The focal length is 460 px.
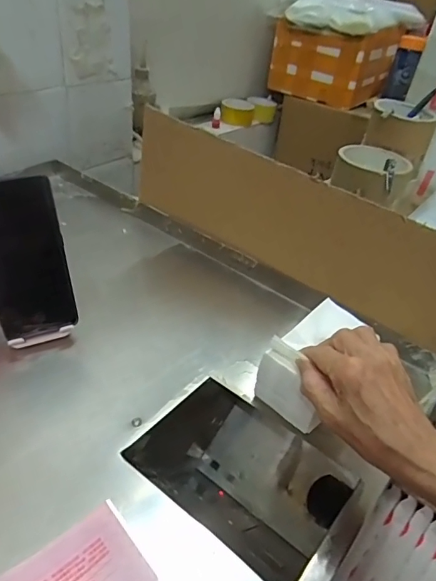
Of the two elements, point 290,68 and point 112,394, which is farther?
point 290,68

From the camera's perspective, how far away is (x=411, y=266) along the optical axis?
486mm

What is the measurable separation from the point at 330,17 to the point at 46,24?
0.691m

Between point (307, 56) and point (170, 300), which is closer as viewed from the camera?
point (170, 300)

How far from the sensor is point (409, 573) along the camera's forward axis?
0.415m

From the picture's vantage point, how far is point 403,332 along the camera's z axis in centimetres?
52.4

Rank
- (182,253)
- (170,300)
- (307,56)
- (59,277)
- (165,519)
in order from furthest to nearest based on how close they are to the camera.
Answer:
1. (307,56)
2. (182,253)
3. (170,300)
4. (59,277)
5. (165,519)

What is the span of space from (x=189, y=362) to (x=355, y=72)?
0.957 m

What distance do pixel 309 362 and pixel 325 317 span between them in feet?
0.257

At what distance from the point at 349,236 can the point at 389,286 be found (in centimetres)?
7.1

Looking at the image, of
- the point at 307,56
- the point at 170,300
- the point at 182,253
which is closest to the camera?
the point at 170,300

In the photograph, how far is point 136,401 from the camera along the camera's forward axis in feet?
1.505

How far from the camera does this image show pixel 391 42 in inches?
48.02

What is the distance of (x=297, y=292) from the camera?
593 mm

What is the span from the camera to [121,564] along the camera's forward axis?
1.094 feet

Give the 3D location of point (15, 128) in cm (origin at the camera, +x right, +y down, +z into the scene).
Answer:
(-32.6, -26.2, 74.6)

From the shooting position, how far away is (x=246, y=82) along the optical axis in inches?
53.95

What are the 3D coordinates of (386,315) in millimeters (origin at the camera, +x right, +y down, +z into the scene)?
(193, 29, 530)

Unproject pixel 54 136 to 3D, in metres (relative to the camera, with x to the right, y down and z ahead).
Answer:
(-0.286, -0.268, 0.807)

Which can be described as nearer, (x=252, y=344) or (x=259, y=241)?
(x=252, y=344)

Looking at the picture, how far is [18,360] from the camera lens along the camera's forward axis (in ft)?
1.618

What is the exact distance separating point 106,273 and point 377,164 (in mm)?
385

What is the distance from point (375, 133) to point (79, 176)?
0.489m
